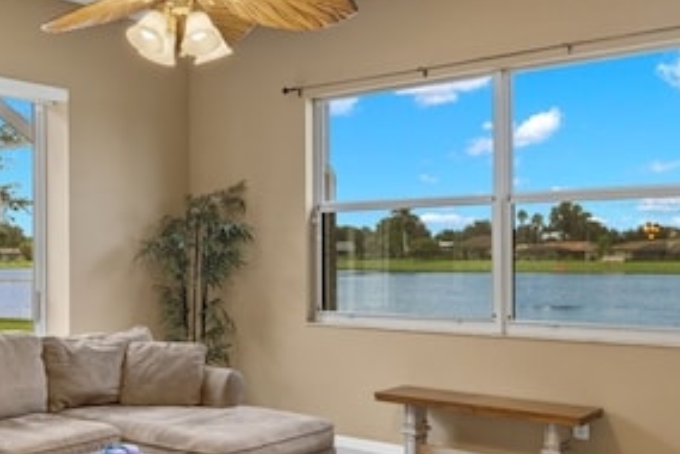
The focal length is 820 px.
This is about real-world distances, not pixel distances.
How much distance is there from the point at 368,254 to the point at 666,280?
1766mm

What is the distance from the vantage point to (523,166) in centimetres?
504

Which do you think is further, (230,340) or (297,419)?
(230,340)

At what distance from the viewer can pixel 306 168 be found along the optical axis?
564cm

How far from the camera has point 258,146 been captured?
5.82 m

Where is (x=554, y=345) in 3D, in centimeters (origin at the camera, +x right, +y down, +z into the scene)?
(115, 65, 477)

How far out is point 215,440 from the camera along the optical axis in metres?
3.62

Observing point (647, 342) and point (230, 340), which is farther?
point (230, 340)

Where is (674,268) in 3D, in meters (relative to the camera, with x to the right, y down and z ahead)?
(1.70, 0.22, 4.63)

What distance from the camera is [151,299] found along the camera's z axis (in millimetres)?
5814

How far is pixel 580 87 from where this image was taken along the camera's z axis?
4880mm

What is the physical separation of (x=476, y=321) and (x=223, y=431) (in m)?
1.94

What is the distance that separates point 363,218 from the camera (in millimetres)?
5597

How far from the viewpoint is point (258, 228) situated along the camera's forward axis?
19.1 feet

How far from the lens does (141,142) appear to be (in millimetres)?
5757

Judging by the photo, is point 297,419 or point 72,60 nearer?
point 297,419

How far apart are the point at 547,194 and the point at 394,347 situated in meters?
1.29

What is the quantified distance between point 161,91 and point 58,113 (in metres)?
0.90

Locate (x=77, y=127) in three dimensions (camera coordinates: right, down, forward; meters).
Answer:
(-1.74, -0.66, 5.29)

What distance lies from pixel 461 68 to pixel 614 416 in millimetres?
2121

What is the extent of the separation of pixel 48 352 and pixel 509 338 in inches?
102
